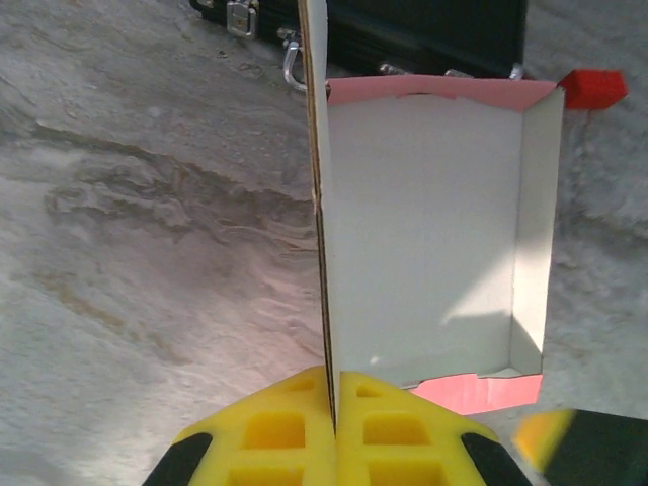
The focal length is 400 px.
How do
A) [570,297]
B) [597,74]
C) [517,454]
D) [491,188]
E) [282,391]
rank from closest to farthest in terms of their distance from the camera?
[282,391]
[491,188]
[517,454]
[570,297]
[597,74]

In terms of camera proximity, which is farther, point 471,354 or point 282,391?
point 471,354

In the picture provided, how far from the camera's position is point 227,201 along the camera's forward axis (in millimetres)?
320

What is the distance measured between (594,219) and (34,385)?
0.490m

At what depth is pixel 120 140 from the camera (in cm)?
31.6

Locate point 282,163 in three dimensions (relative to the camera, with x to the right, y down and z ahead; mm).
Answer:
(-39, -68, 340)

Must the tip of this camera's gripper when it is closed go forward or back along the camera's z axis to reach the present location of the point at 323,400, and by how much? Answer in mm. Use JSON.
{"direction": "back", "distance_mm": 18}

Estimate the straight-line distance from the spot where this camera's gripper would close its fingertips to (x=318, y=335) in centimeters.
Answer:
21.3

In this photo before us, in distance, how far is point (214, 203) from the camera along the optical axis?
31.7cm

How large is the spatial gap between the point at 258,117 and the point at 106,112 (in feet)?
0.402

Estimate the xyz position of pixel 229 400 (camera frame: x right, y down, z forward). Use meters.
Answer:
(-0.070, 0.110, 0.277)

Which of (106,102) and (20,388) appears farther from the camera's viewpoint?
(106,102)

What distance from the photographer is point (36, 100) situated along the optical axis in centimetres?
31.2

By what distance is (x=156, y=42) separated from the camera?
349mm

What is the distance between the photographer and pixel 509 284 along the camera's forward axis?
0.264 meters

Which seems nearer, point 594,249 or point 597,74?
point 594,249

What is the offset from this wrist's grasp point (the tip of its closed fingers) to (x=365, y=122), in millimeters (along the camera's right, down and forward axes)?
(20, -106, 139)

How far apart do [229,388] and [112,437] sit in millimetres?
78

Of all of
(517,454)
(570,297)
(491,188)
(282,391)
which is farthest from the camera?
(570,297)

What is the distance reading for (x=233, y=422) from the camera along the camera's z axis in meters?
0.067

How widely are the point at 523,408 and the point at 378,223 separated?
208 millimetres

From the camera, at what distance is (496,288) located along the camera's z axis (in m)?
0.264

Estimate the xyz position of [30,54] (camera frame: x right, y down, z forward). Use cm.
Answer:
(-24.4, -15.5, 32.2)

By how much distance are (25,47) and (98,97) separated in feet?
0.239

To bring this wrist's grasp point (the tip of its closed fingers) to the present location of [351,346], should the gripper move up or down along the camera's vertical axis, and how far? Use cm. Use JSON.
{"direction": "down", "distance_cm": 3.0}

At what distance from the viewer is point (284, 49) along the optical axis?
1.228 feet

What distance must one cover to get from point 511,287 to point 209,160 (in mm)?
249
